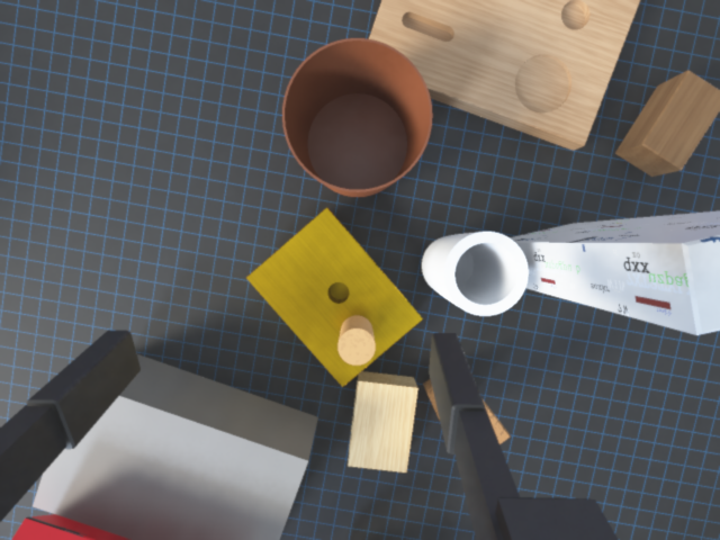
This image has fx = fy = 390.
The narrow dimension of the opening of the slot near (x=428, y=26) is 0.9 centimetres.
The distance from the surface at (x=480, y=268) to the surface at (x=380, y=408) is 10.5 centimetres.
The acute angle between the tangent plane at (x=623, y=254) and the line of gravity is 0 deg.
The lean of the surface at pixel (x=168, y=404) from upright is 0 deg.
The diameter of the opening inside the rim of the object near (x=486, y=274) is 2.9 centimetres.
